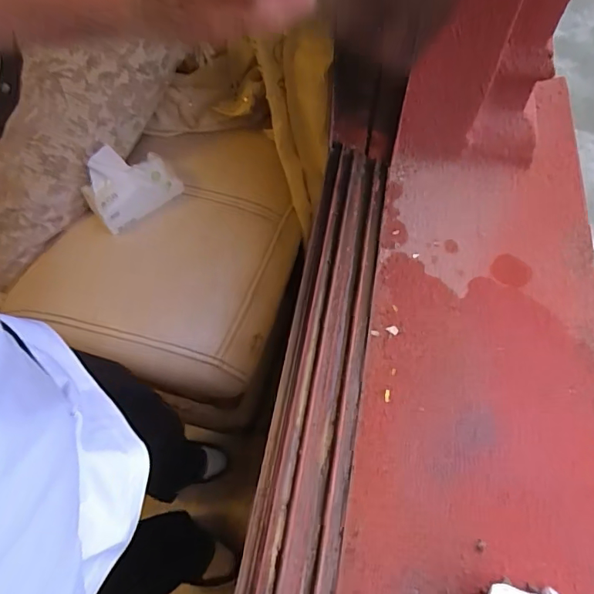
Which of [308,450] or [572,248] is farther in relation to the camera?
[572,248]

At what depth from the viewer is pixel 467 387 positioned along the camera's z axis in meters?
0.49

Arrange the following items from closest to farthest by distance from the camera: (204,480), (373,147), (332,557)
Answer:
(332,557) < (373,147) < (204,480)

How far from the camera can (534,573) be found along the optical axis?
0.41m

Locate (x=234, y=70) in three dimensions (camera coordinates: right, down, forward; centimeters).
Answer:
(-13.8, -50.6, 101.7)

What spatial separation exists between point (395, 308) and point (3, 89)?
79.4cm

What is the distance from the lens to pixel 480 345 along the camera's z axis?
0.51 metres

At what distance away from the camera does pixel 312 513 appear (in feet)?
1.41

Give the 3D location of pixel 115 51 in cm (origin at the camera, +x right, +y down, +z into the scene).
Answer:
(-31.0, -42.0, 78.1)

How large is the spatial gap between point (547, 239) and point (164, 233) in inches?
25.71

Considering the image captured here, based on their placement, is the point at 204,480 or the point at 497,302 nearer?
the point at 497,302

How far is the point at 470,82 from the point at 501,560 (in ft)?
1.51

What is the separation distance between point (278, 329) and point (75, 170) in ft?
1.52

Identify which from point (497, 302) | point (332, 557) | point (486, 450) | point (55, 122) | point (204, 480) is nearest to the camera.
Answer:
point (332, 557)

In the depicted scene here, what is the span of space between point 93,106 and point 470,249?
0.68m

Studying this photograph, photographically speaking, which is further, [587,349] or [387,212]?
[387,212]

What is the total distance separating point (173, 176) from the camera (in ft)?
2.88

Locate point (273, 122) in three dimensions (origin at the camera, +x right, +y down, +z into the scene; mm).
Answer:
(-47, -355, 929)

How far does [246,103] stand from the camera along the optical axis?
935mm

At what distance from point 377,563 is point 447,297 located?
10.55 inches

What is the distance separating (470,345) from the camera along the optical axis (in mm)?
507

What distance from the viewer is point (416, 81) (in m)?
0.51

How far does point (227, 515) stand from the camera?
1.12 m
